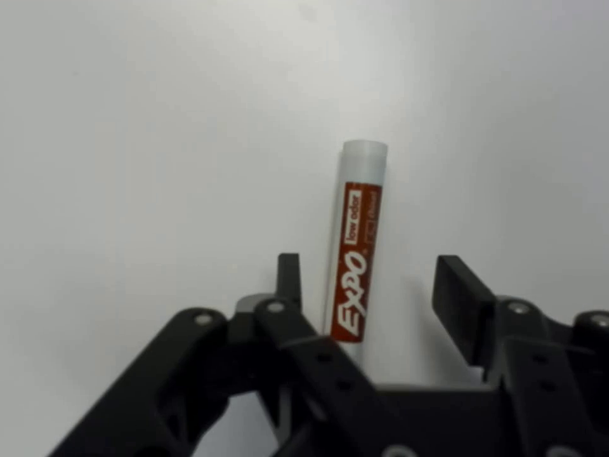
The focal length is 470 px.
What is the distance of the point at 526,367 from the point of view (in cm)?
9.5

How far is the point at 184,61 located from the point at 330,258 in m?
0.104

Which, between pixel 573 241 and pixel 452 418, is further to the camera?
pixel 573 241

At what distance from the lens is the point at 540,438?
0.244 feet

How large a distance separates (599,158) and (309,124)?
0.392 ft

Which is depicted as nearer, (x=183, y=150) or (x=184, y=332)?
(x=184, y=332)

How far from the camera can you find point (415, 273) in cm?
19.5

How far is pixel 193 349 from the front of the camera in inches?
4.10

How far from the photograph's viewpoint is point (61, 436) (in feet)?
0.621

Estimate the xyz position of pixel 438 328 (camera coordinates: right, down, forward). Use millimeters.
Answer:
(55, 41, 195)

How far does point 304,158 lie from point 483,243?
0.269 ft

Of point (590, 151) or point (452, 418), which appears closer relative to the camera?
point (452, 418)

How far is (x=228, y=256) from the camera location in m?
0.195

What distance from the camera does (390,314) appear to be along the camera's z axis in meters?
0.195

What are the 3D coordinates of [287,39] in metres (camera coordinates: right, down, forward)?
(-0.007, -0.080, 0.197)

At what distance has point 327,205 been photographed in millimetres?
196

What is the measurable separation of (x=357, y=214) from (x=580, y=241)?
0.313 feet

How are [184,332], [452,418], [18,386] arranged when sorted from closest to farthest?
[452,418] → [184,332] → [18,386]

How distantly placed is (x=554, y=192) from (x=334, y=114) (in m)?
0.096

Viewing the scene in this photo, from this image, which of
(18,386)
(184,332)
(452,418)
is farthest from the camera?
(18,386)

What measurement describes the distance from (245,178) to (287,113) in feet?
0.106

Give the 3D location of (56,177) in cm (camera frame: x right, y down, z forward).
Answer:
(-10.6, -2.2, 19.4)

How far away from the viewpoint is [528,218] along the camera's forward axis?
0.196 meters
